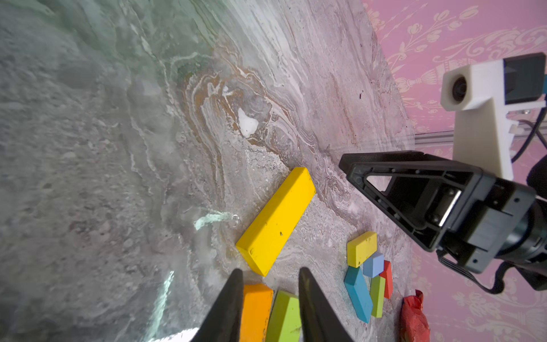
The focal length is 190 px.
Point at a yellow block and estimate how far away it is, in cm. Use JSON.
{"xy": [261, 244], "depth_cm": 13.9}
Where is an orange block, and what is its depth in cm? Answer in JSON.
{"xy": [257, 293], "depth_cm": 13.7}
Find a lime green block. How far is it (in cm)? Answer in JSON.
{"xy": [379, 282], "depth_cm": 33.5}
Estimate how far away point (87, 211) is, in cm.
8.6
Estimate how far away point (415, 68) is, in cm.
45.9
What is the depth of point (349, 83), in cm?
29.7
